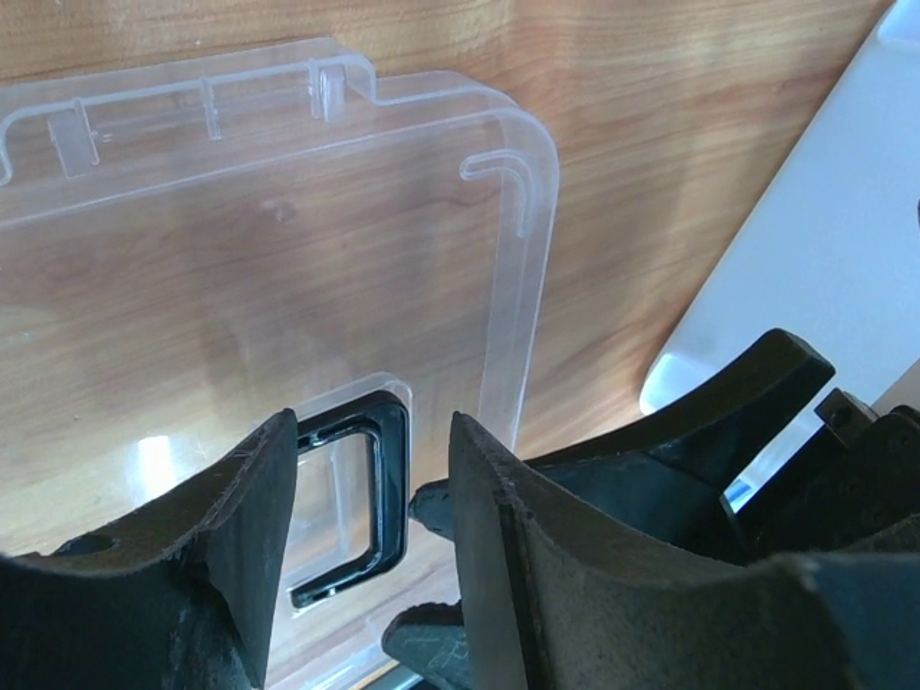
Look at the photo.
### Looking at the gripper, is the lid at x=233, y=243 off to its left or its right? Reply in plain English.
Left!

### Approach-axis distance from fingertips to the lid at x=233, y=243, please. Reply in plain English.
Approx. 2.7 centimeters.

